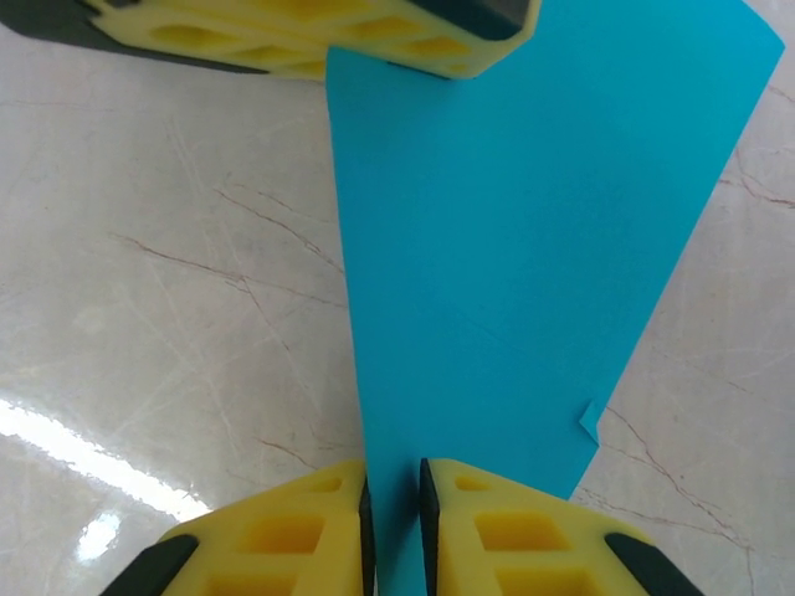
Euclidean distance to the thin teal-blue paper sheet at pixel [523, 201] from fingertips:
6.8 cm
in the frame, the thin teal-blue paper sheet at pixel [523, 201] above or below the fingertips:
above
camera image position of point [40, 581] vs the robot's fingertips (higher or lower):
lower
